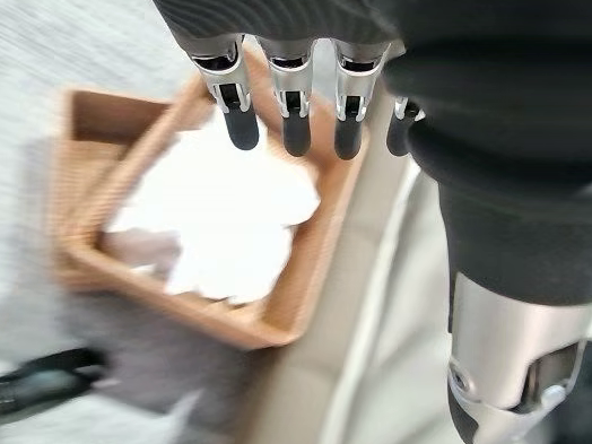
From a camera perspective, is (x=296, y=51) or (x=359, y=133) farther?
(x=359, y=133)

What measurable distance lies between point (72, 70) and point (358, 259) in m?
0.598

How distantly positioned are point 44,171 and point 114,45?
0.943ft

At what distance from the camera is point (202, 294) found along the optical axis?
0.429 metres

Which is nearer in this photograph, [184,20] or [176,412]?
[184,20]

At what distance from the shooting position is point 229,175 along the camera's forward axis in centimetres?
47.3

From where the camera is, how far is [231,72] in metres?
0.132

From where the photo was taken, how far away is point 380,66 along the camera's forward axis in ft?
0.436

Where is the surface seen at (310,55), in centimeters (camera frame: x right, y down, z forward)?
(0.6, -6.8, 14.2)

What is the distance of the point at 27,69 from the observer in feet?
1.996

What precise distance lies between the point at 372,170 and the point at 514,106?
0.556 m

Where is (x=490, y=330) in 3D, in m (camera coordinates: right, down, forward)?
(0.037, 0.021, 0.065)

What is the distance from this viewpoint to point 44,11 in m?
0.651

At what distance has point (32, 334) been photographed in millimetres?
504

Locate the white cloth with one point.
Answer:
(224, 211)

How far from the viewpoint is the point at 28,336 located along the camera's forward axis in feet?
1.646

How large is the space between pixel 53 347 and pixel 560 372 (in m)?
0.611

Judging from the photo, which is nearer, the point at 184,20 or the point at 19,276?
the point at 184,20
